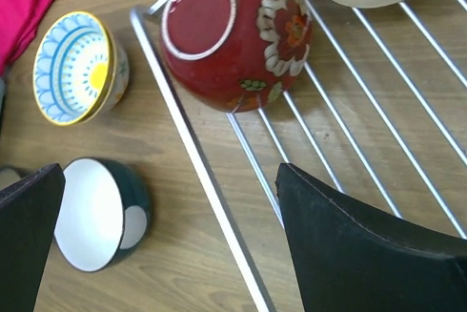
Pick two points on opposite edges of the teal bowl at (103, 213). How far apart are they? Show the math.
Actual size: about 10.9 cm
Edge pixels: (95, 271), (112, 159)
Size in pixels = sqrt((112 - 95)^2 + (271 - 159)^2) = 113 px
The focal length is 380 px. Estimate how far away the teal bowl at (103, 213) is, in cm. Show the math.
Distance = focal length * actual size / size in pixels = 380 * 10.9 / 113 = 36.7 cm
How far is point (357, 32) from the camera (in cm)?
29.4
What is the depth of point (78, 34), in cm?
42.8
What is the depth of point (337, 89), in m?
0.300
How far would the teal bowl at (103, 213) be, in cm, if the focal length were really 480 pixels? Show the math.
Distance = focal length * actual size / size in pixels = 480 * 10.9 / 113 = 46.3 cm
